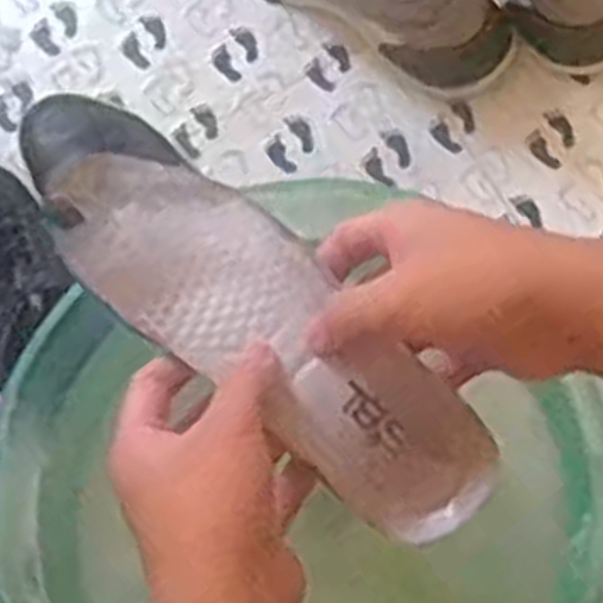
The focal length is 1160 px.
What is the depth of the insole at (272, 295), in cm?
52.1
